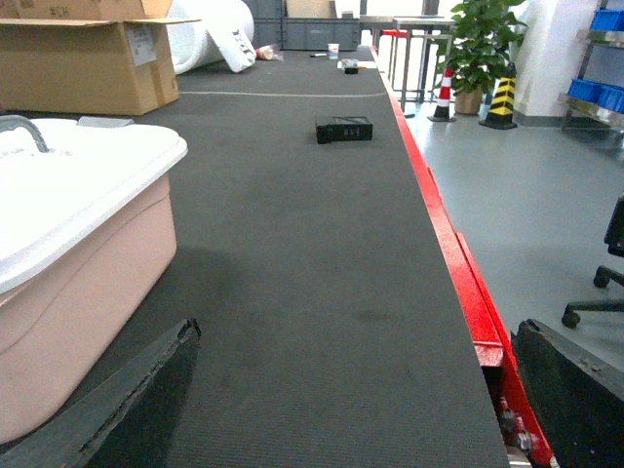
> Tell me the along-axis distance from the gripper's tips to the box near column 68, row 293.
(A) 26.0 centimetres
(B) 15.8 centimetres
B
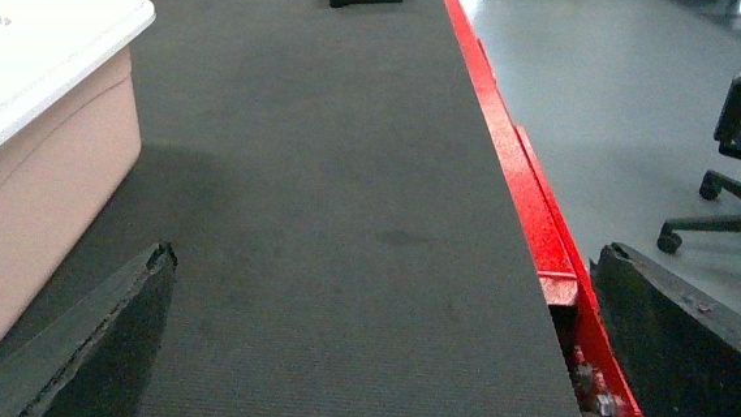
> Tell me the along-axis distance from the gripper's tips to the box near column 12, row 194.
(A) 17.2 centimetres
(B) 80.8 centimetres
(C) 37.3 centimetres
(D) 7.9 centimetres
A
